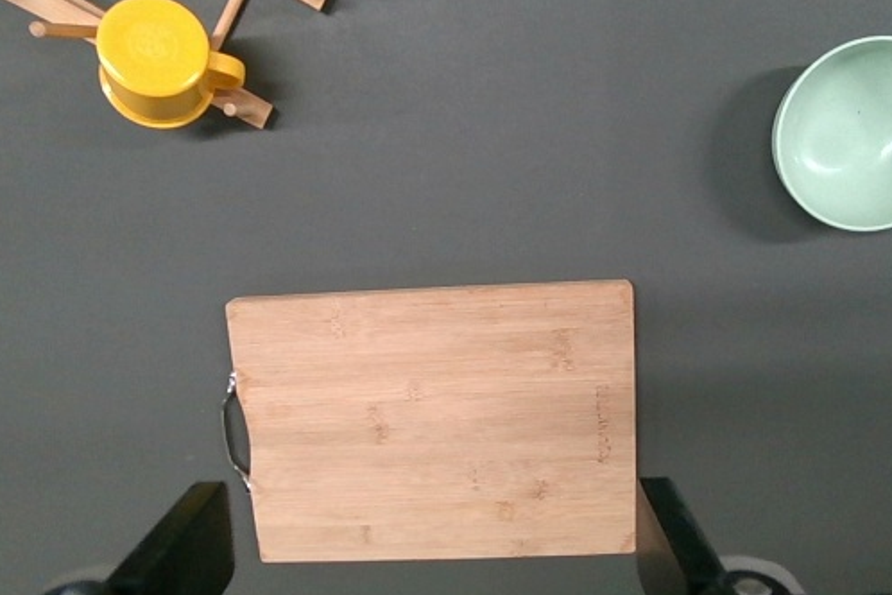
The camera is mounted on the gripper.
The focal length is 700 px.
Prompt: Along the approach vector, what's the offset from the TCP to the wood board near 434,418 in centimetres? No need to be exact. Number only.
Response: 41

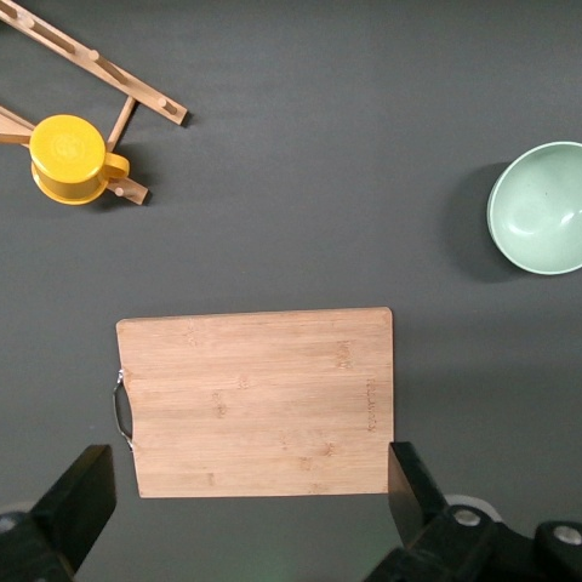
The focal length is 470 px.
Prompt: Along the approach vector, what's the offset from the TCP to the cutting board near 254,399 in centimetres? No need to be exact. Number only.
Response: 41

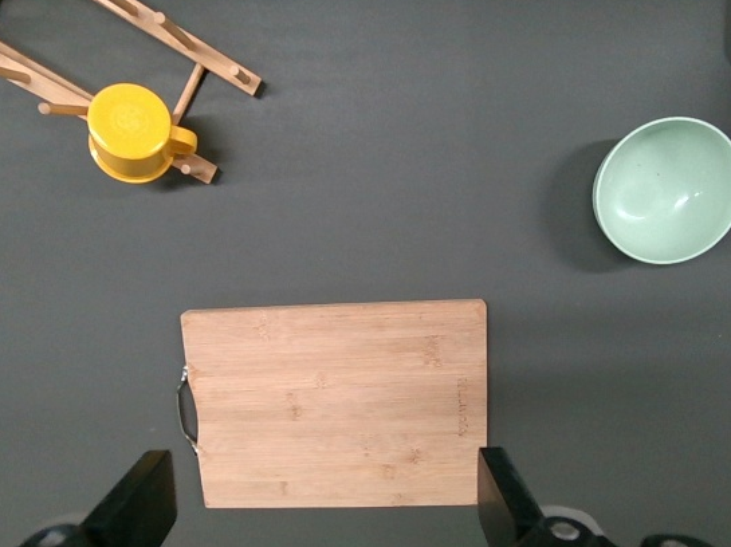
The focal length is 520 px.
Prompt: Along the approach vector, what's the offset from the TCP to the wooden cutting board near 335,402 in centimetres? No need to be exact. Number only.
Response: 41

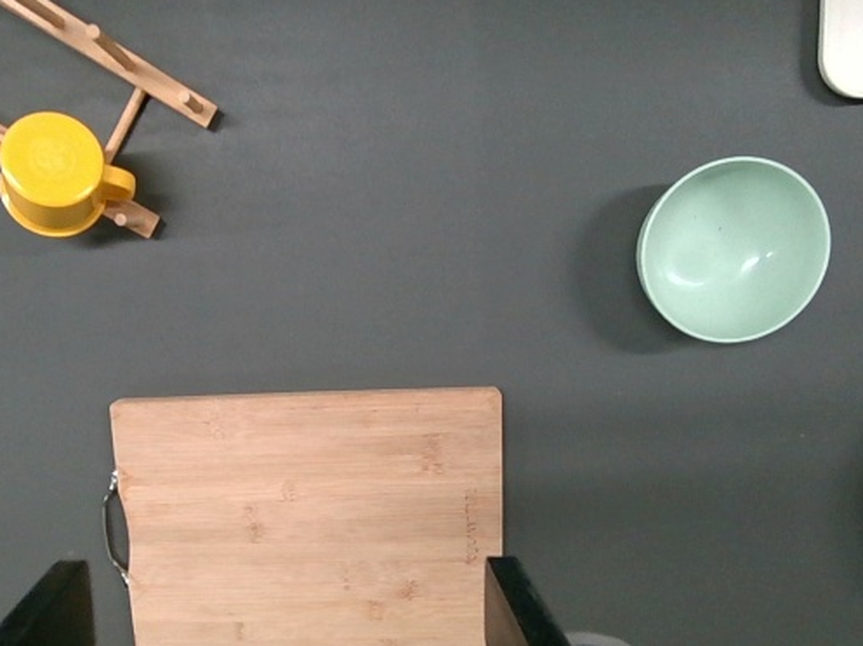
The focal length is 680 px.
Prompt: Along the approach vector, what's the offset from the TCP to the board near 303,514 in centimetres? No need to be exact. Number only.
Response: 41

